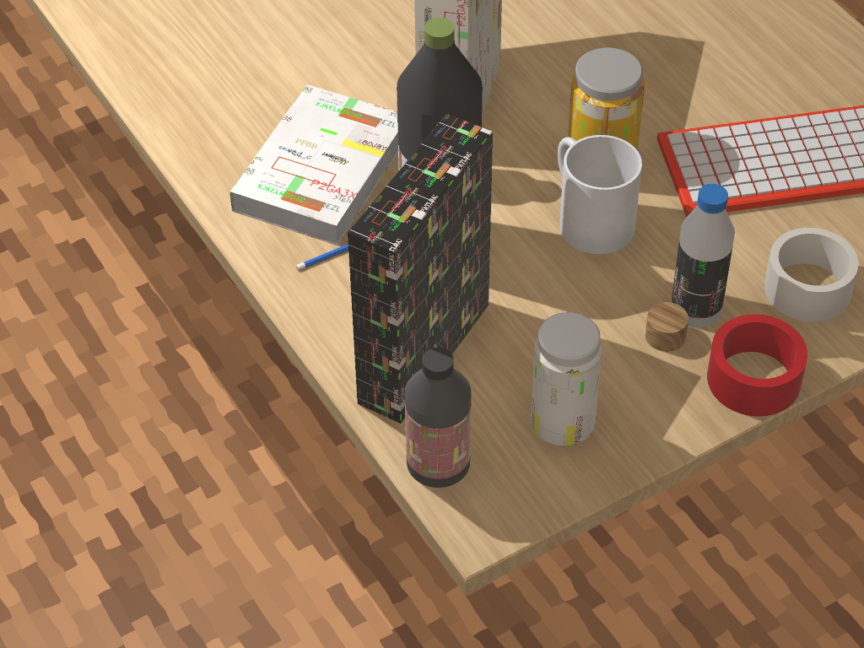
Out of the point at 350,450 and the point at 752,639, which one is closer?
the point at 752,639

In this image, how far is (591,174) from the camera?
213.5cm

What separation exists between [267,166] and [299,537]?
0.736 metres

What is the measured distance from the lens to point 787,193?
215.6 cm

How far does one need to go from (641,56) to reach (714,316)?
435 mm

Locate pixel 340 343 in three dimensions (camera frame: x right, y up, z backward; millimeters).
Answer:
(-98, -21, -2033)

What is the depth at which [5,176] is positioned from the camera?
3.198 metres

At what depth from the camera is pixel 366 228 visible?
1.786 m

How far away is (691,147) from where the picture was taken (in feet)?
7.224

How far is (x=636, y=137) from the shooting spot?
215.0cm

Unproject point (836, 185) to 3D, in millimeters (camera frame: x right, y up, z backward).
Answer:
(459, 157, -2165)

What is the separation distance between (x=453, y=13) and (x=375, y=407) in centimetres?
43.5

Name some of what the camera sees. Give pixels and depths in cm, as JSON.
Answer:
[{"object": "bottle", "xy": [704, 257], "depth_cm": 196.2}]

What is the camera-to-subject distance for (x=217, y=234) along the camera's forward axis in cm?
214.0

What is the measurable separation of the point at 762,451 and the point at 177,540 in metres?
0.863

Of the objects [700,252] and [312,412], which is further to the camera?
[312,412]

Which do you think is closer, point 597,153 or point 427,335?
point 427,335

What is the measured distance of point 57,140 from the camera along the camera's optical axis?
325.5 cm
